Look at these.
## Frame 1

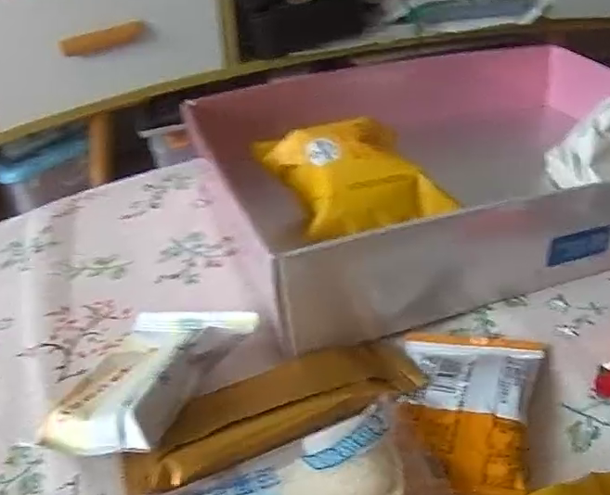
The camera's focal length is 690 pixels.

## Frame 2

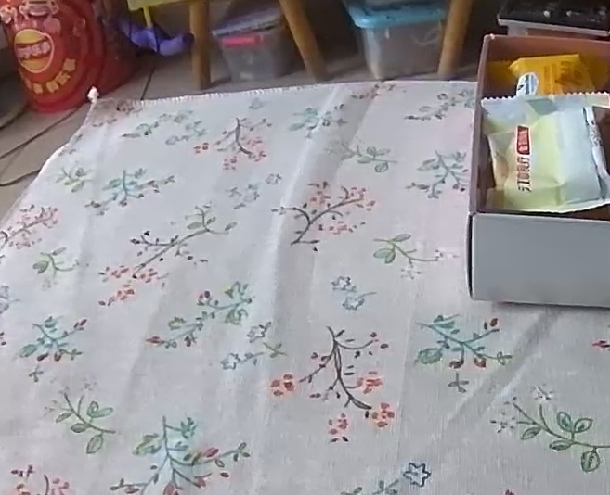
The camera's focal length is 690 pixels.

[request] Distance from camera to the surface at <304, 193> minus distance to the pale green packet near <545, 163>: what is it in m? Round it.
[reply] ~0.10 m.
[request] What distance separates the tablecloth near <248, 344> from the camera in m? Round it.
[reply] ~0.30 m.
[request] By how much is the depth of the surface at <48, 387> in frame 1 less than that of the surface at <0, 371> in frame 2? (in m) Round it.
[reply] 0.06 m.
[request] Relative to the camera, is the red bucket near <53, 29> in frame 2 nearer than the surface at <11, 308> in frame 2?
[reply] No.
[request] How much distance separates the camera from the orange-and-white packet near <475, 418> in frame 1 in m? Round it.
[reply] ~0.21 m.
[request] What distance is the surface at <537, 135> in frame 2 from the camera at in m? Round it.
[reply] ~0.31 m.
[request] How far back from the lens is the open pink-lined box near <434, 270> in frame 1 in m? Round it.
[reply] ~0.25 m.
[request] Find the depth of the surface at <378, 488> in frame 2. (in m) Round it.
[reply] ~0.23 m.
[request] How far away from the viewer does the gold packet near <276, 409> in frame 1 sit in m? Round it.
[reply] ~0.22 m.
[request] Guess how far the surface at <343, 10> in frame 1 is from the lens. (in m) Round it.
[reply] ~1.05 m.
